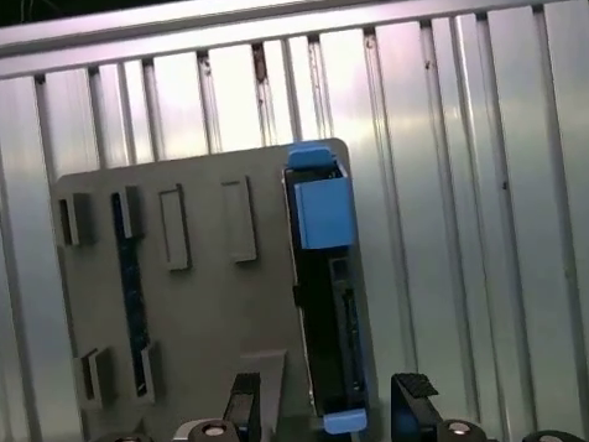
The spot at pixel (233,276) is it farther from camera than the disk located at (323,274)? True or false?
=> true
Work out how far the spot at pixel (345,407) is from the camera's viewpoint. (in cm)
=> ~19.6 centimetres
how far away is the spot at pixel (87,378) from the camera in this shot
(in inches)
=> ~13.0 inches
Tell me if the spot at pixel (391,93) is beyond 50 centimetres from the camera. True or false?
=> false
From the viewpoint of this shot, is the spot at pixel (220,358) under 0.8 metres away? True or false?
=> true
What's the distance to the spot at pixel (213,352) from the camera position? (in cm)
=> ~34.8 centimetres
